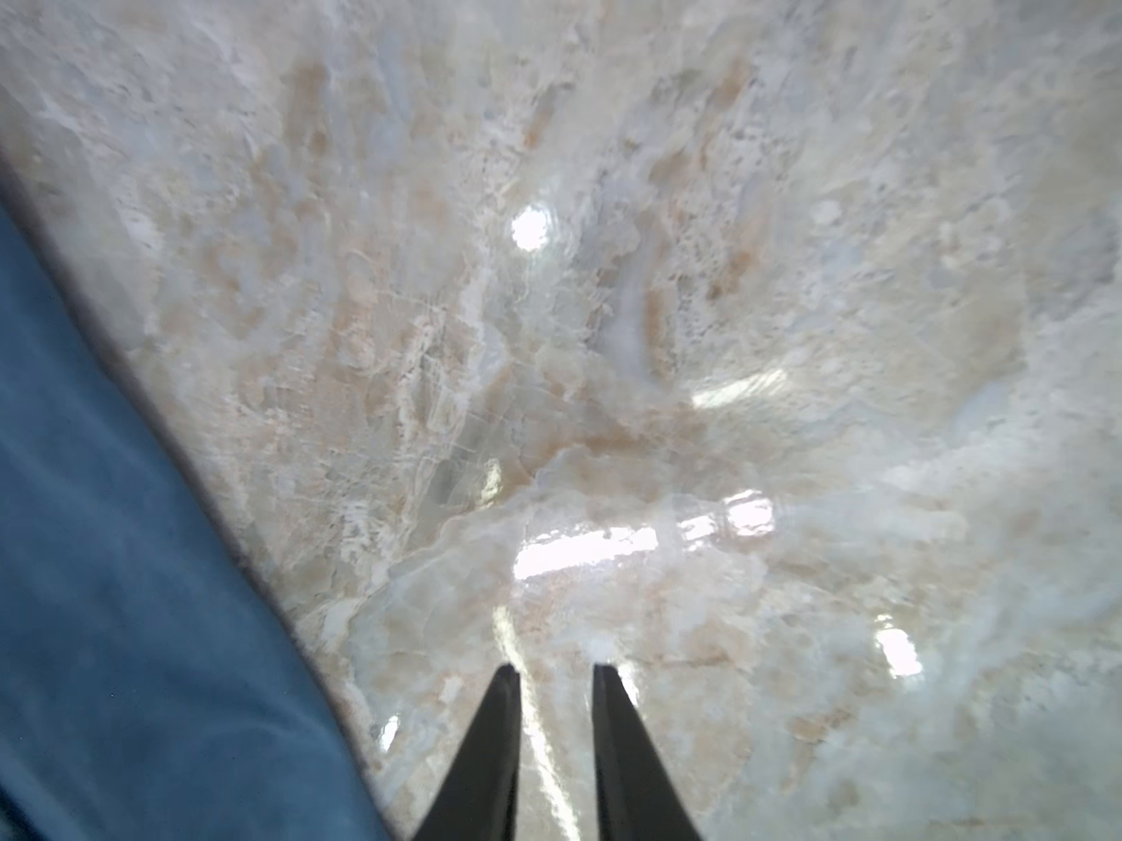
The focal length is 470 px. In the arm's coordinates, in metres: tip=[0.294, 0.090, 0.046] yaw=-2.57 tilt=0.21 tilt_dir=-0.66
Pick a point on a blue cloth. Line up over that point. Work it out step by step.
Blue cloth: pixel (123, 699)
Going straight down, the gripper lands at: (582, 580)
Offset right in the picture ≈ -0.149 m
Offset up in the picture ≈ -0.050 m
Picture right, in the arm's axes = (cos(yaw), sin(yaw)) = (cos(-2.57), sin(-2.57)) = (-0.841, -0.541)
Picture up, in the arm's axes = (-sin(yaw), cos(yaw)) = (0.541, -0.841)
Move = offset right × picture right + offset up × picture up = -0.149 × (-0.841, -0.541) + (-0.050) × (0.541, -0.841) = (0.098, 0.123) m
New position = tip + move = (0.294, 0.090) + (0.098, 0.123) = (0.392, 0.213) m
Length of the move = √(0.098² + 0.123²) = 0.157 m
Lined up to begin with (within 0.02 m)? 0.157 ≥ 0.02, so no
